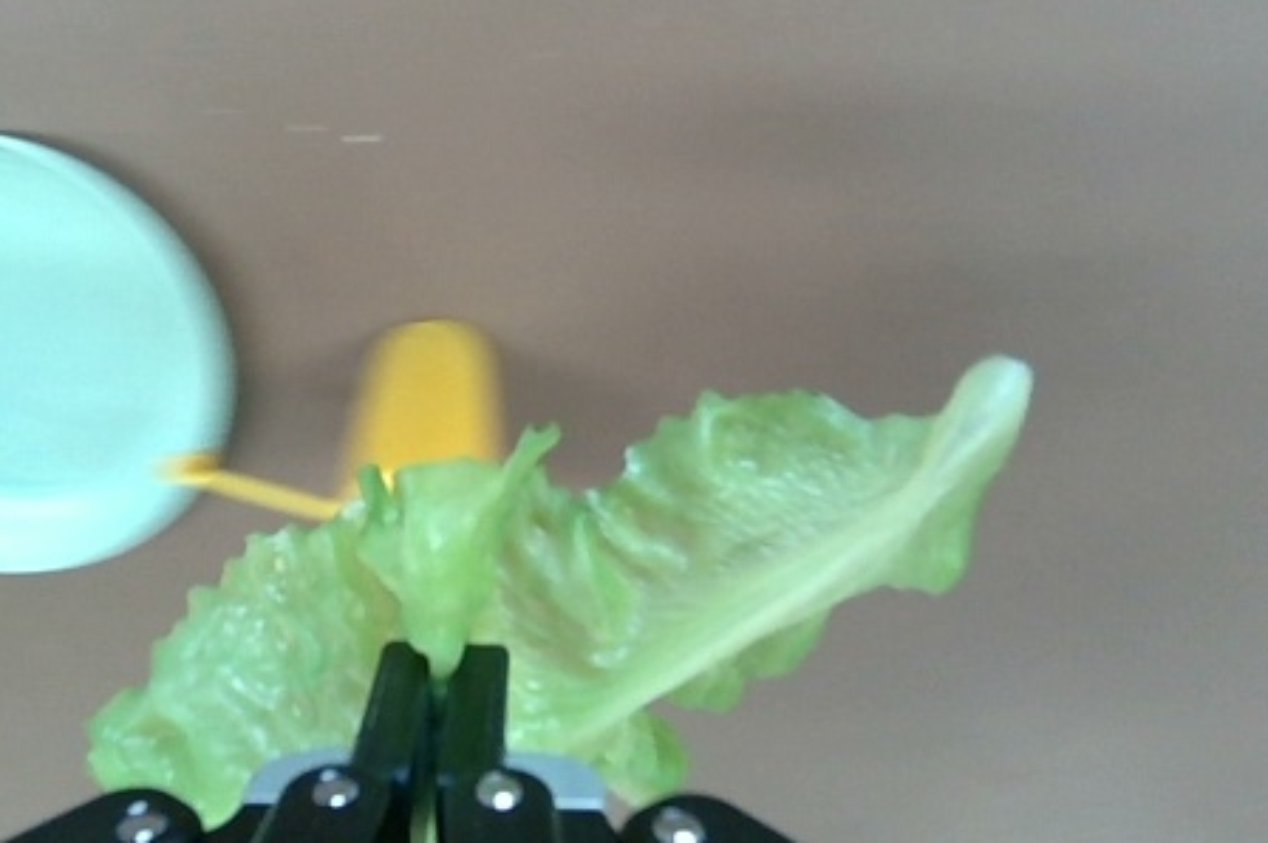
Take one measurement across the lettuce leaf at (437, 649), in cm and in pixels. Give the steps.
Actual size ≈ 13.4 cm
Opposite edges: (92, 724), (969, 534)
Size in pixels = √((969 − 92)² + (724 − 534)²) = 897 px
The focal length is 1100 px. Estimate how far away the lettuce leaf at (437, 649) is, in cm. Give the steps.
Distance from the camera = focal length × actual size / size in pixels = 1100 × 13.4 / 897 = 16.4 cm
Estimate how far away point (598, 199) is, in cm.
46.0
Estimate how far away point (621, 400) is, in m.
0.49
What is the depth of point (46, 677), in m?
0.54
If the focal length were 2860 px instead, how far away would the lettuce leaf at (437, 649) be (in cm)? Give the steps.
Distance from the camera = focal length × actual size / size in pixels = 2860 × 13.4 / 897 = 42.7 cm
